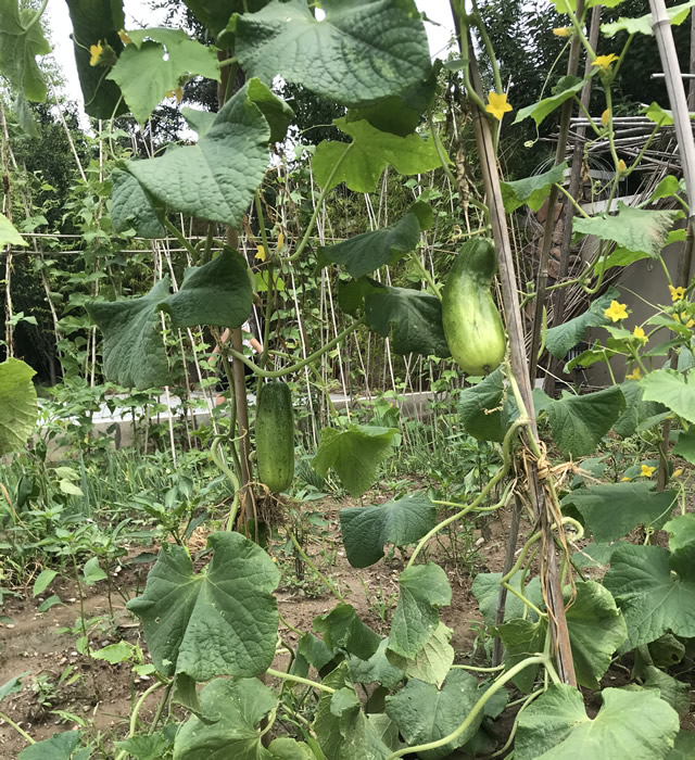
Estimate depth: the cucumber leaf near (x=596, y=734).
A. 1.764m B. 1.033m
B
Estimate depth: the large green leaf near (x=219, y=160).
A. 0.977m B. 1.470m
A
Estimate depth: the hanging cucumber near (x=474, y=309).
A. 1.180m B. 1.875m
A
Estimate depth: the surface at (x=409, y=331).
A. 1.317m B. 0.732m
A
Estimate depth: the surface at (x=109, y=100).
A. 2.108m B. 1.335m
B
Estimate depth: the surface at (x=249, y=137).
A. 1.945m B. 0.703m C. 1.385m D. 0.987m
D
